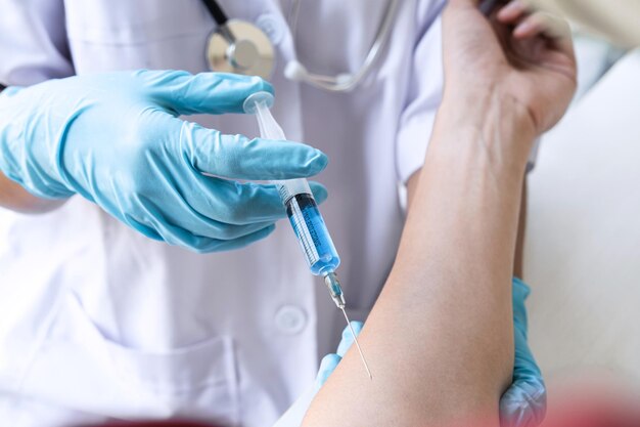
To grasp the stethoscope chest piece @ (240, 49), the gripper must open about 0.041 m.
At full length, the syringe needle @ (357, 344) measures close to 0.042 m.
The straight-line distance between the stethoscope chest piece @ (240, 49) and the syringe needle @ (357, 344) is 0.194 m.
Judging from the image, the syringe @ (303, 213) is about 0.158 m long.
